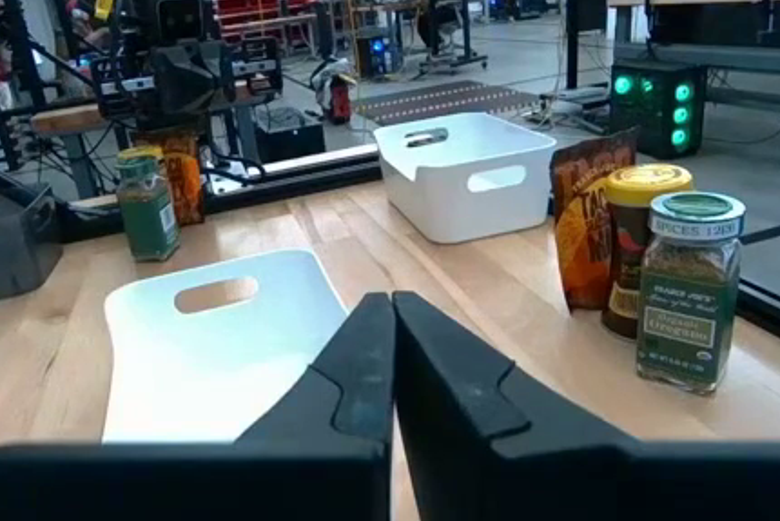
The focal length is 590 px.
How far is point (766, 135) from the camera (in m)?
3.23
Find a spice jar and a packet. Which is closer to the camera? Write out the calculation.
Spice jar: at (692, 267), depth ≈ 31.3 cm
Packet: at (594, 158), depth ≈ 40.4 cm
Depths: 31.3 < 40.4
Answer: spice jar
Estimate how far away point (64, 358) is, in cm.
46.9
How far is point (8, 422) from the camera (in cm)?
40.0
